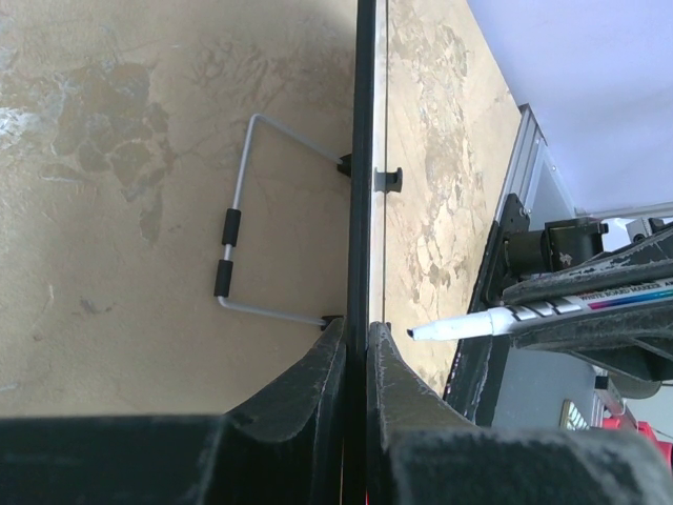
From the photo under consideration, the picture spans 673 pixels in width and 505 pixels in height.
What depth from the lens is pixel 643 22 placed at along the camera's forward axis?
1.938ft

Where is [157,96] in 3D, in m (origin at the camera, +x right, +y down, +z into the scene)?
(-0.118, -0.104, 0.313)

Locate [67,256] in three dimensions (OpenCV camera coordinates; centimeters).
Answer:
(-14.9, 0.2, 26.9)

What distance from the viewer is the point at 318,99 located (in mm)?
419

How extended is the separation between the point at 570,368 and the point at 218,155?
2.491 ft

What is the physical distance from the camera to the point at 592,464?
1.18 inches

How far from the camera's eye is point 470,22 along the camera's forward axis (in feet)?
2.138

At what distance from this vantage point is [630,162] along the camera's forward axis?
77.4cm

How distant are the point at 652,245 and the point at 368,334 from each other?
0.341 ft

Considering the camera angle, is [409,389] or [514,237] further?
[514,237]

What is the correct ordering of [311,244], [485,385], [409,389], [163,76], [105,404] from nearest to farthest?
[409,389] → [105,404] → [163,76] → [311,244] → [485,385]

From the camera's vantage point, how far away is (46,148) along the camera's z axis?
26.7 cm

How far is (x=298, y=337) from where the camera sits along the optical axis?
37.5 cm

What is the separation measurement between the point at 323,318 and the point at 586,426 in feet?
2.390

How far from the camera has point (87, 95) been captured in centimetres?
28.4

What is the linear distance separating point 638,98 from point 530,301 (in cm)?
71.8

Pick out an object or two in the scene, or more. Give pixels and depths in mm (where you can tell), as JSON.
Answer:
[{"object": "marker", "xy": [573, 307], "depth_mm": 149}, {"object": "wire stand", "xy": [235, 223]}]

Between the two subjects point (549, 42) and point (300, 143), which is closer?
point (300, 143)
